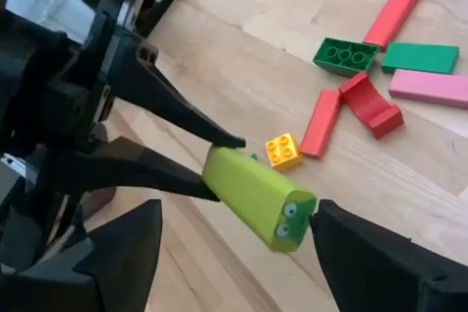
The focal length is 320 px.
Shifting the green block at (430, 58) which way, right or left in the camera view, would widen the horizontal gap between it and the lime-green block at (272, 206)?
right
Measured horizontally, which is nearer the right border of the photo: the lime-green block at (272, 206) or the green block at (430, 58)?
the green block
Reading the image from its top edge downward, does the green block at (430, 58) come after the lime-green block at (272, 206)?
no
If pixels are streamed from the bottom row upward, does the lime-green block at (272, 206) arrive after the green block at (430, 58)?
no
